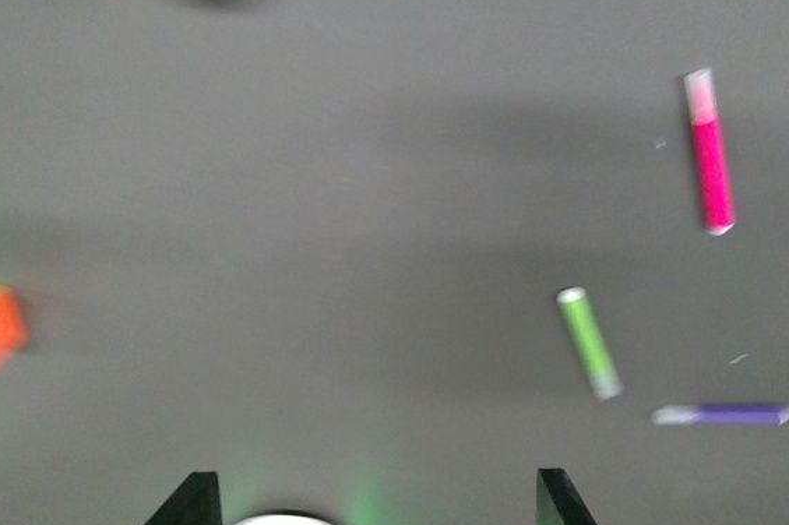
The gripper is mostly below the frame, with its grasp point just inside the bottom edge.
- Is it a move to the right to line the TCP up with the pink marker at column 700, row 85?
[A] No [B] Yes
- B
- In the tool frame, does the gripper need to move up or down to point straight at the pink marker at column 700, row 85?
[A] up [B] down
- A
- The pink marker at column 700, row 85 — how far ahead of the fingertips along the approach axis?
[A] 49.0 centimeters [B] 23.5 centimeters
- B
